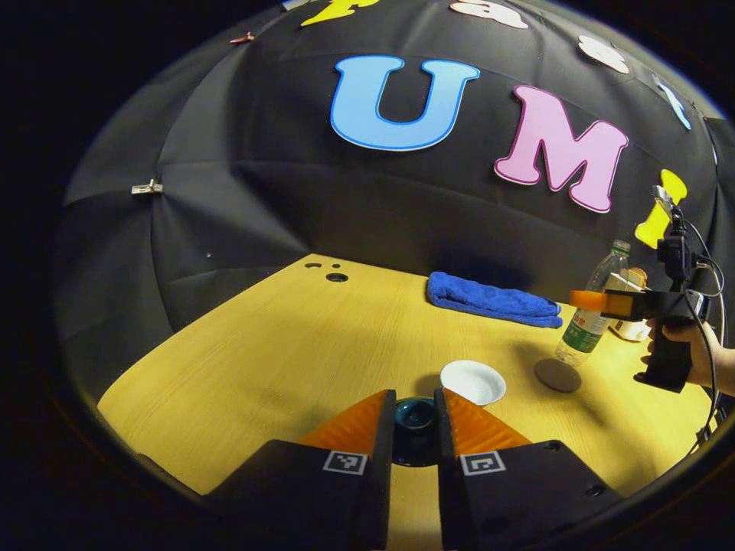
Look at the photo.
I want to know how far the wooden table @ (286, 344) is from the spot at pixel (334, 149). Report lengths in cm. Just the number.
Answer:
49.0
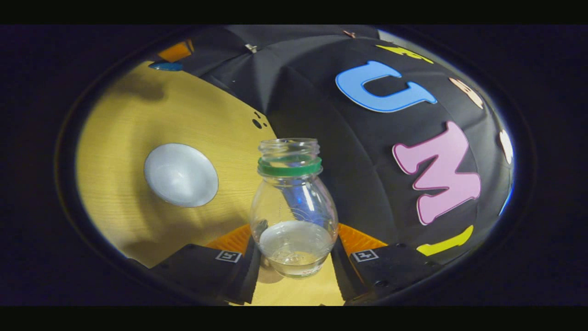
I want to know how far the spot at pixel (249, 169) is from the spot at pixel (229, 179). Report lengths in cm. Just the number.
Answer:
7.8
